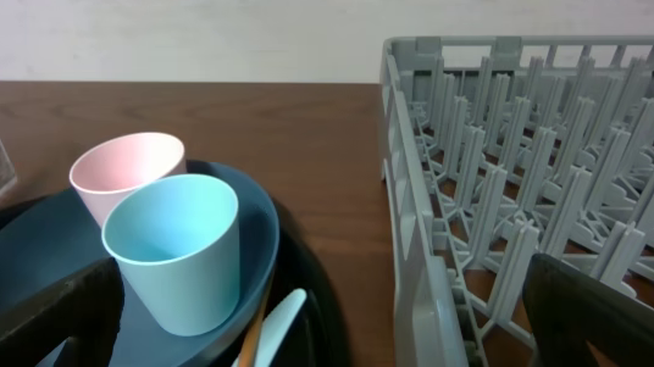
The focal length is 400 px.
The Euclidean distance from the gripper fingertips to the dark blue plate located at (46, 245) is 28cm.
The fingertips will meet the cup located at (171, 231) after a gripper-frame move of 10cm to the left, 8cm down and 13cm forward.
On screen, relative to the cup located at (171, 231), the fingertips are lower.
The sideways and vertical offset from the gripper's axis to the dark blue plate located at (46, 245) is 20cm to the left and 11cm down.
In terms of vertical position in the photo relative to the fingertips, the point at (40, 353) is further down.
